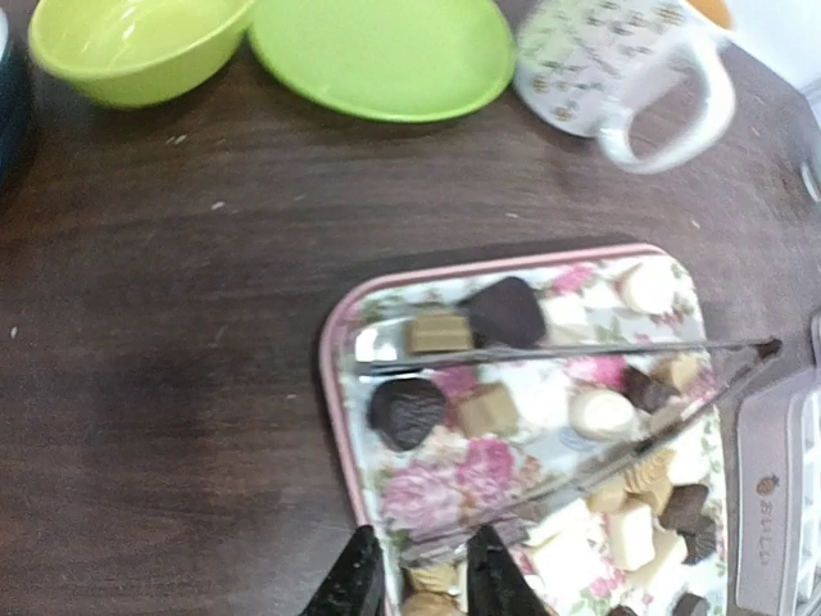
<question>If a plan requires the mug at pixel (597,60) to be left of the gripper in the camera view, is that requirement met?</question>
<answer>no</answer>
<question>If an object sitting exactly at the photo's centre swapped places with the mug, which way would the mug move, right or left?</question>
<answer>left</answer>
